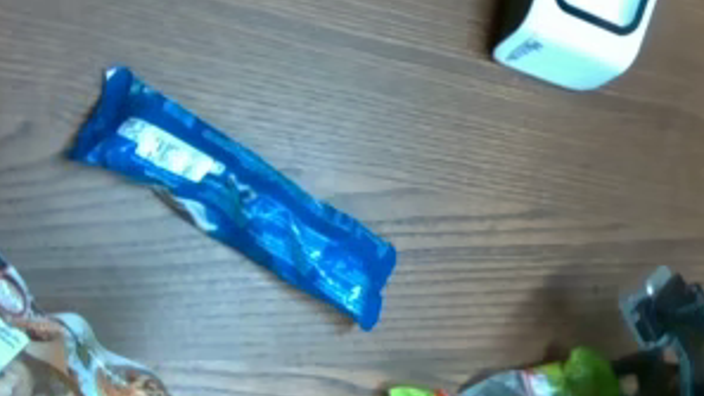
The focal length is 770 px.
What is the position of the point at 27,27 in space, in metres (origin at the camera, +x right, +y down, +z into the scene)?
(-0.170, -0.090, 0.441)

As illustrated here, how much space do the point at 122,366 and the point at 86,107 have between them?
14.4 cm

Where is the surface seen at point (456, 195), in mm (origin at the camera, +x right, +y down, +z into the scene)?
(72, -2, 519)

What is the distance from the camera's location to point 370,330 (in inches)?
19.26

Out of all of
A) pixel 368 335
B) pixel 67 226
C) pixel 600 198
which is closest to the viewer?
pixel 67 226

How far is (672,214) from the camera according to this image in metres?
0.584

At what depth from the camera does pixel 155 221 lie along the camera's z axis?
452 mm

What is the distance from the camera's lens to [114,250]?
44.4 cm

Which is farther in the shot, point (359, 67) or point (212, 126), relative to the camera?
point (359, 67)

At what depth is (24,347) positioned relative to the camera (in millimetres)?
375

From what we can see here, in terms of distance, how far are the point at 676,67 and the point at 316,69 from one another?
30.6cm

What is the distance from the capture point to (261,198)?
444 millimetres

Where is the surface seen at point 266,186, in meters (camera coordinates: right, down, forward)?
(-0.046, -0.006, 0.448)

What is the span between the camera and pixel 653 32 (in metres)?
0.594

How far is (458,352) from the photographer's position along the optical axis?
50.9cm

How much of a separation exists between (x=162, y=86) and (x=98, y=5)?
0.178 feet

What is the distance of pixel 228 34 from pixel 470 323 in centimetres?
24.0

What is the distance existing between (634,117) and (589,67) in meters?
0.091

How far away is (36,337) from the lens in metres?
0.380

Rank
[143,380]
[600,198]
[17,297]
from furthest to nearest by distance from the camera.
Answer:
1. [600,198]
2. [143,380]
3. [17,297]

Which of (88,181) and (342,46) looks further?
(342,46)

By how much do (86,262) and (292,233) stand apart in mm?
110

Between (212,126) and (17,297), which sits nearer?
(17,297)
